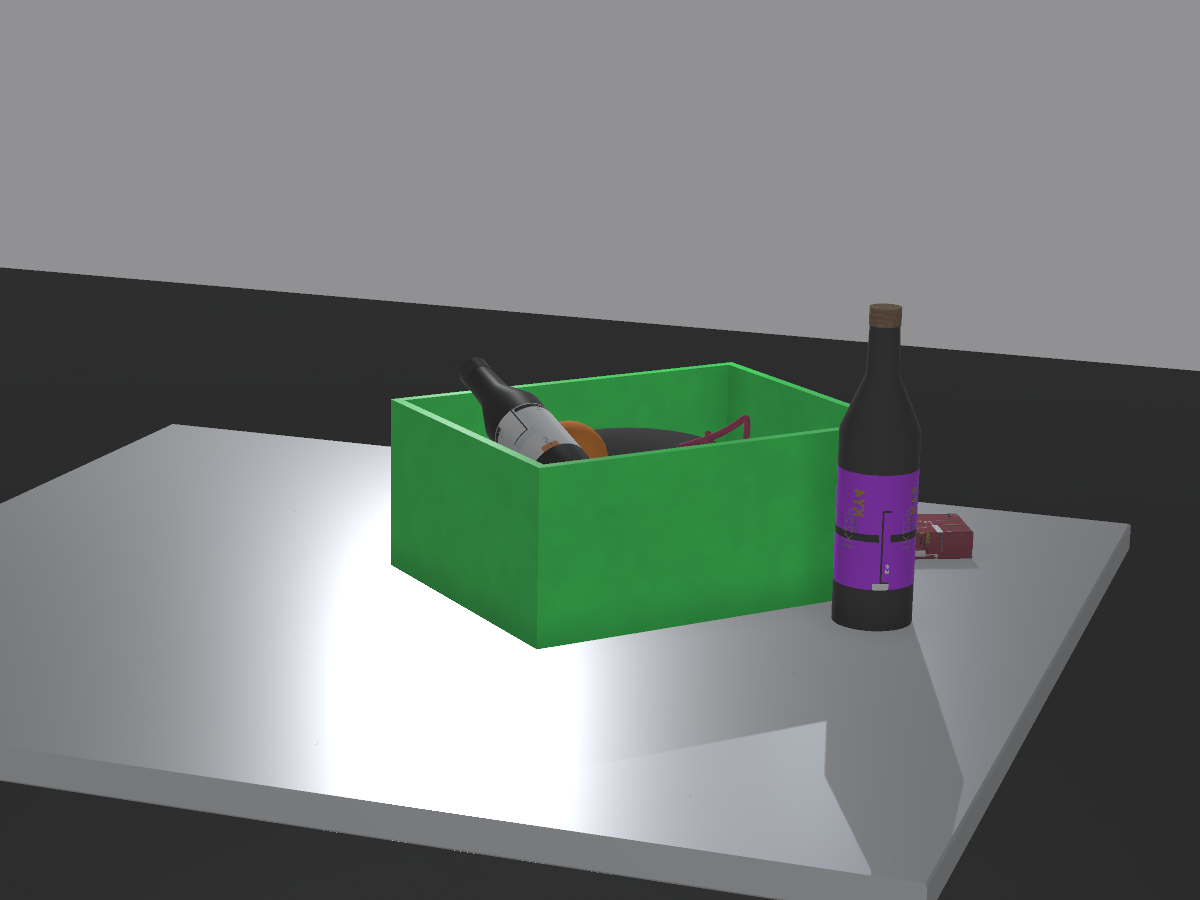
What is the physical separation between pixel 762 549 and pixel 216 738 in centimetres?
59.7

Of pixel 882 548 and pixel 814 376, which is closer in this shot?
pixel 882 548

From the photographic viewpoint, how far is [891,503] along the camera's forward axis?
8.154 feet

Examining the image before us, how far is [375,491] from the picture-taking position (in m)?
2.964

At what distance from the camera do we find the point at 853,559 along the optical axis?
98.62 inches

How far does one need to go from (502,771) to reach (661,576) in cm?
40.1

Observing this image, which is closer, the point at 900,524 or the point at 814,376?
the point at 900,524

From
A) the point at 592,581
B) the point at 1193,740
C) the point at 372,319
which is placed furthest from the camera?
the point at 372,319

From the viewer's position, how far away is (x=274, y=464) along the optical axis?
3.070 metres

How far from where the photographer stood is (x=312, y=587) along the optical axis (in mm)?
2614

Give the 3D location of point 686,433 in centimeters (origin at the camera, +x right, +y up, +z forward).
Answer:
(8.8, 1.7, 273.6)

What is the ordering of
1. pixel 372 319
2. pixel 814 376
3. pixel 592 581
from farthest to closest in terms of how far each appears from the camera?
pixel 372 319 > pixel 814 376 > pixel 592 581

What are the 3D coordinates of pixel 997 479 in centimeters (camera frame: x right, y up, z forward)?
(87.1, -6.5, 590.1)

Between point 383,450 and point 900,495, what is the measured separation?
2.770 feet

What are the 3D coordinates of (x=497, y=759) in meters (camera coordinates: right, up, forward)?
(-0.083, -0.249, 2.170)

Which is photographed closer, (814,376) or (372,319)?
(814,376)

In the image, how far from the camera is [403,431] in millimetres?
2635

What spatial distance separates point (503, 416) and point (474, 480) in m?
0.067

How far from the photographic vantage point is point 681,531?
2.496 metres

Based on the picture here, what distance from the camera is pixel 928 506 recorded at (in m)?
2.949

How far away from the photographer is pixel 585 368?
22.684 ft

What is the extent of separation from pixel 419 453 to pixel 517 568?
209 mm

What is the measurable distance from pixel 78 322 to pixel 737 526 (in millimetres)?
5087
